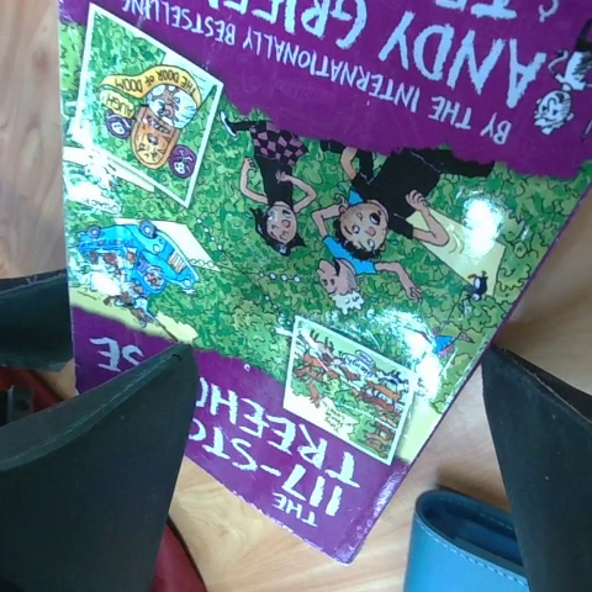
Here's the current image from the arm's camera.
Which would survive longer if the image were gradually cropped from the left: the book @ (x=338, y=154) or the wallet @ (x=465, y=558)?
The wallet.
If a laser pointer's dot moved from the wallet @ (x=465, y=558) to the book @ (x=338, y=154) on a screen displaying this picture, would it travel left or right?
Left.
